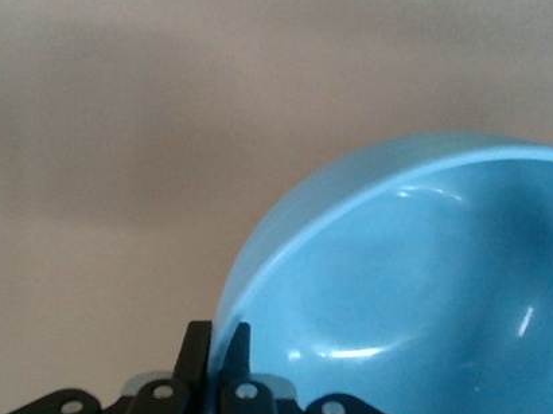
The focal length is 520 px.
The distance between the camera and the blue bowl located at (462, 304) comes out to twenty centimetres.
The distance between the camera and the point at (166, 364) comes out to forty-five centimetres.
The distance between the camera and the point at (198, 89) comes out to thirty-four centimetres.
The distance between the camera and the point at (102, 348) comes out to forty-four centimetres.
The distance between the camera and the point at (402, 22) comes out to thirty-four centimetres.
